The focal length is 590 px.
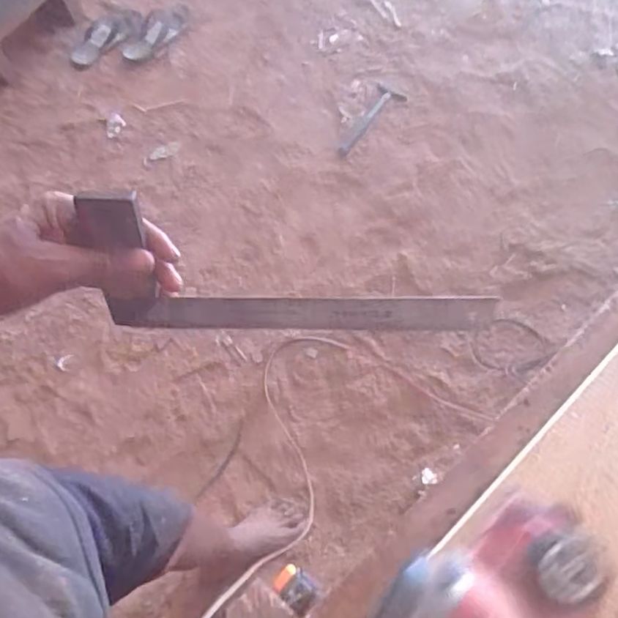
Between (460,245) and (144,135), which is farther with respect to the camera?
(144,135)

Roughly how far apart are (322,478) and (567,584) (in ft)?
3.068

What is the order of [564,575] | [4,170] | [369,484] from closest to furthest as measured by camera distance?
[564,575]
[369,484]
[4,170]

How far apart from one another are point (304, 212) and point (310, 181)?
0.104m

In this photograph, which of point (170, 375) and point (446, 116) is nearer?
point (170, 375)

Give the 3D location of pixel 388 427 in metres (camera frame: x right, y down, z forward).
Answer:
(0.170, 0.253, 1.256)

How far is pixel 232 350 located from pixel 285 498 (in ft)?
1.150

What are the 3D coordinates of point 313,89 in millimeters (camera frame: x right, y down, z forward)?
(11, -596, 1594)

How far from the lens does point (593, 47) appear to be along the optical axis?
1.547 meters

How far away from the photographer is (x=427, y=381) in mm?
1289

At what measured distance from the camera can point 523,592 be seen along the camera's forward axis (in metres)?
0.359

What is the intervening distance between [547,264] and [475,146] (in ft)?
1.129

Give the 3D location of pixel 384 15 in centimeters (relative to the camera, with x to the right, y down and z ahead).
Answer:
(22.1, -86.5, 172.5)

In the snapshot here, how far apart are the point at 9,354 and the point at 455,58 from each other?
1379mm

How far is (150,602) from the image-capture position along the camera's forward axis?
1.130 m

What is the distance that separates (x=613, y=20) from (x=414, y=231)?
892 millimetres

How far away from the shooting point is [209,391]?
130.3 cm

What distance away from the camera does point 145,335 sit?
1.368 m

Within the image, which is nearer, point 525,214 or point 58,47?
point 525,214

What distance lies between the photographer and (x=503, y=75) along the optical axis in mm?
1544

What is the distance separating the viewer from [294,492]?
3.987 feet

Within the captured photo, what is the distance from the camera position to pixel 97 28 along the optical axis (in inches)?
66.84

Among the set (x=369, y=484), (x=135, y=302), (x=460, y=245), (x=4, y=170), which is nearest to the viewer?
(x=135, y=302)
